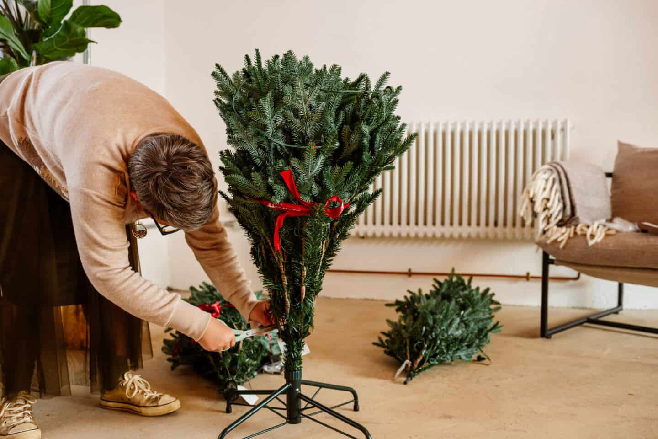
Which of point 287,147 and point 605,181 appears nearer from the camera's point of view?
point 287,147

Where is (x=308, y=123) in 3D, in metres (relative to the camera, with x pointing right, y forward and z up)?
(-0.05, 1.32, 0.23)

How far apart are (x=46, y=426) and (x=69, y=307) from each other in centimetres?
36

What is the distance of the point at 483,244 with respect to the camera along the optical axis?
3195mm

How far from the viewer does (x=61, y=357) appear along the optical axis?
165cm

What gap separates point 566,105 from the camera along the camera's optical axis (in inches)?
121

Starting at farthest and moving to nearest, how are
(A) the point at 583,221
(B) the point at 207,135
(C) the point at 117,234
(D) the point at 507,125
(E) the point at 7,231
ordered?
(B) the point at 207,135 → (D) the point at 507,125 → (A) the point at 583,221 → (E) the point at 7,231 → (C) the point at 117,234

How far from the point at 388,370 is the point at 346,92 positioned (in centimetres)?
121

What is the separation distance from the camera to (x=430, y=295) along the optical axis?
238 centimetres

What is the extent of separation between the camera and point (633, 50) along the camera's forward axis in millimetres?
2975

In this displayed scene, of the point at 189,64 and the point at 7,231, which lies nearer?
the point at 7,231

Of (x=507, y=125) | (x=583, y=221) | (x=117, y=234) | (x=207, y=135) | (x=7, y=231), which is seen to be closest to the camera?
(x=117, y=234)

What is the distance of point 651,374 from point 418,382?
0.88m

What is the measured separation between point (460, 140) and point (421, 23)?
29.1 inches

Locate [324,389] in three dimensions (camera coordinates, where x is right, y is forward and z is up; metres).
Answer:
(-0.02, 1.95, -0.60)

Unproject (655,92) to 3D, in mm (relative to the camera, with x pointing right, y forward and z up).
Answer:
(1755, 2959, 683)

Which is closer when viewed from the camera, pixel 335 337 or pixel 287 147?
pixel 287 147

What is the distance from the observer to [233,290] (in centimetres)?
152

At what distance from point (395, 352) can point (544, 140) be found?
1.59m

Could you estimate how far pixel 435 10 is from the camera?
320cm

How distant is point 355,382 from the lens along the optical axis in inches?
79.0

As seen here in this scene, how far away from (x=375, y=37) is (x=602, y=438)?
2.48m

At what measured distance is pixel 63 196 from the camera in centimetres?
151
